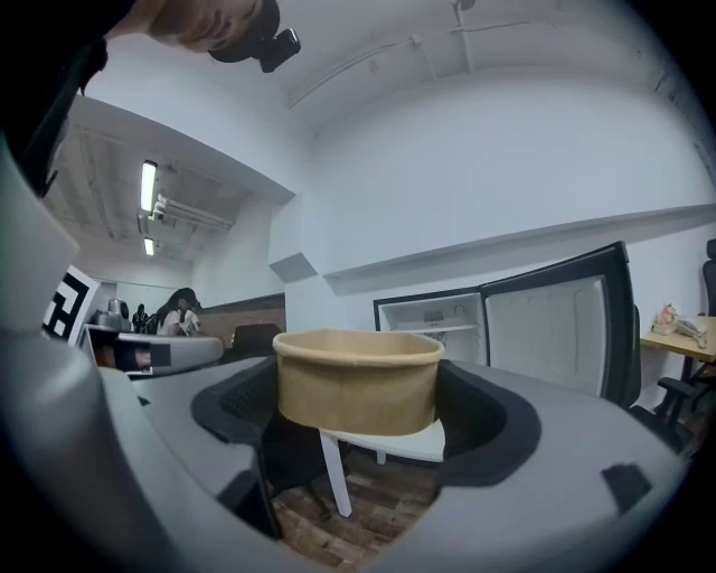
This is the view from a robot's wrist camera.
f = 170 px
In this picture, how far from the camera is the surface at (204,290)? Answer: It's 301.8 centimeters away.
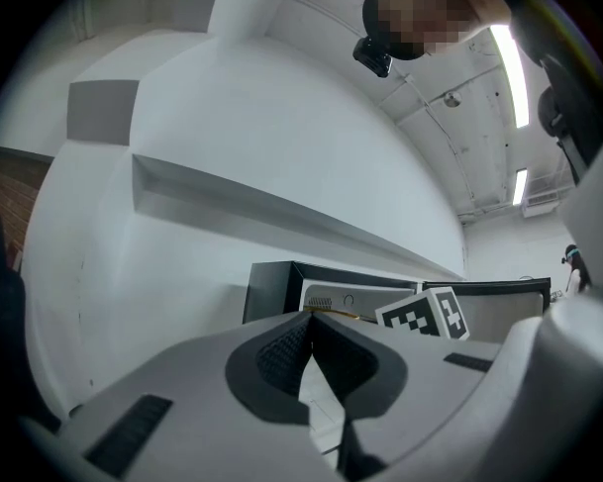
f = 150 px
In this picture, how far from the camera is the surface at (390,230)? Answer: It's 80.6 centimeters away.
